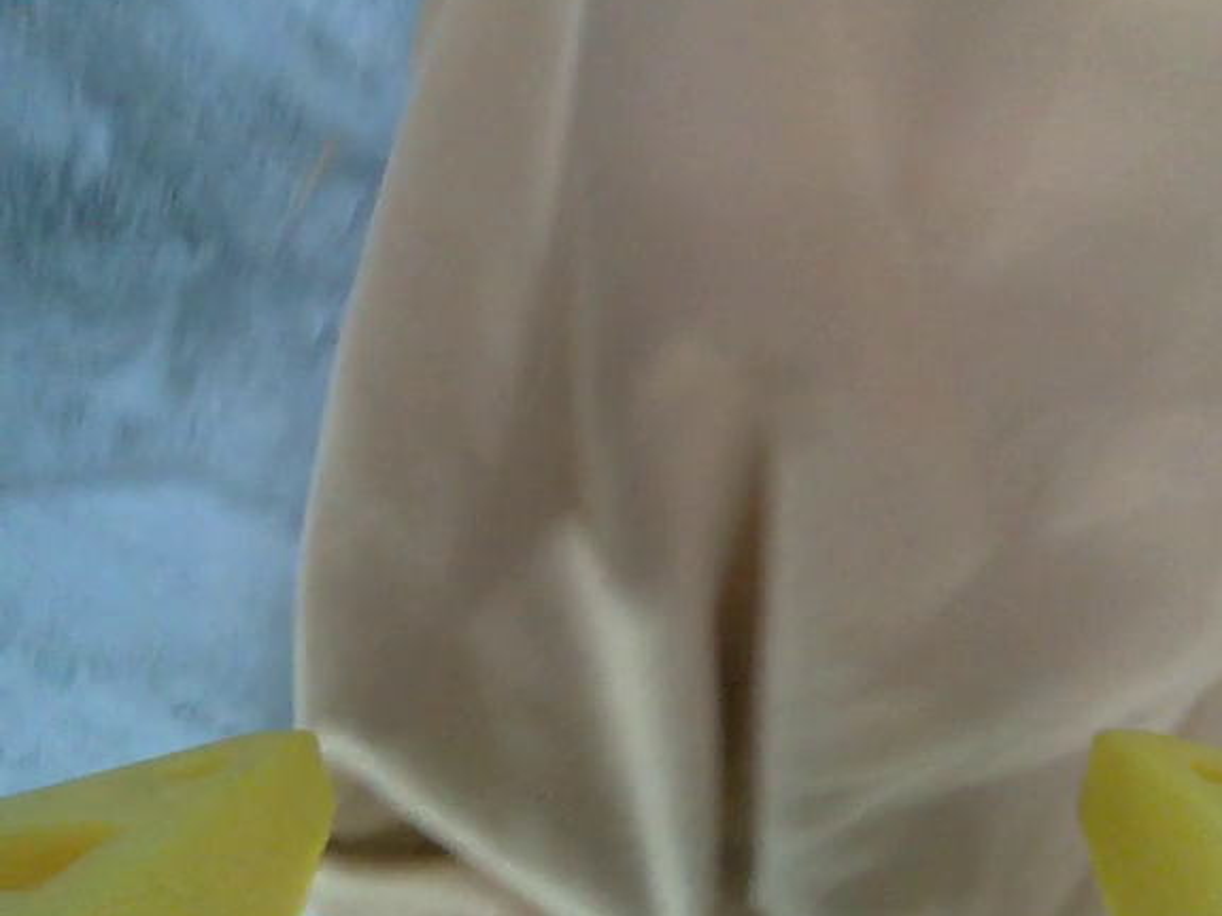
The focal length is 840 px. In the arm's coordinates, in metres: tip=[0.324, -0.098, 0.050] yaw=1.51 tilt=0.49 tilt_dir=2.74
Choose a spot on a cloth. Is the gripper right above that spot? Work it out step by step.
Cloth: pixel (842, 421)
Spot straight below the gripper: (664, 699)
Offset right in the image ≈ 0.029 m
Offset up in the image ≈ 0.043 m
Image right, in the arm's axes = (cos(yaw), sin(yaw)) = (cos(1.51), sin(1.51)) = (0.061, 0.998)
Image up, in the arm's axes = (-sin(yaw), cos(yaw)) = (-0.998, 0.061)
Move = offset right × image right + offset up × image up = 0.029 × (0.061, 0.998) + 0.043 × (-0.998, 0.061) = (-0.041, 0.032) m
Target = tip + move = (0.324, -0.098) + (-0.041, 0.032) = (0.283, -0.066) m
Length of the move = √((-0.041)² + 0.032²) = 0.052 m
Lined up (within 0.02 m)? 0.052 ≥ 0.02, so no
